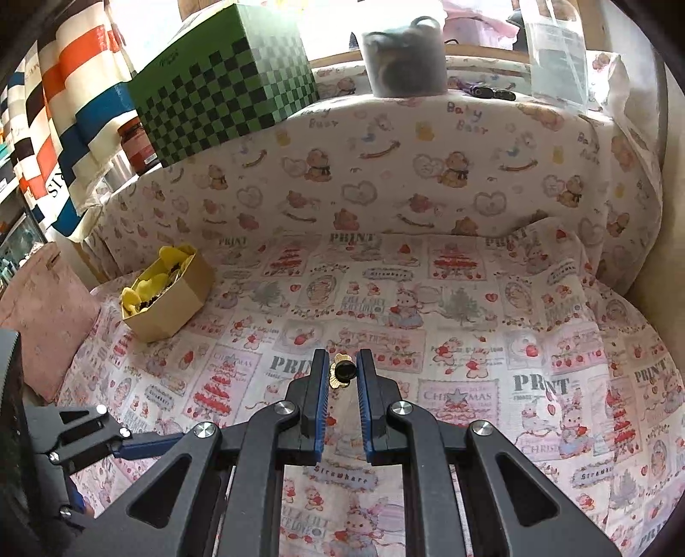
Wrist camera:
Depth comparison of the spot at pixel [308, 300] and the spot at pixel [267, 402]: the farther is the spot at pixel [308, 300].
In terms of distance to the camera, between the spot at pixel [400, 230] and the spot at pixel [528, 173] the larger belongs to the spot at pixel [400, 230].
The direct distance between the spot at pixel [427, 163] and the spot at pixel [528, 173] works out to 10.2 cm.
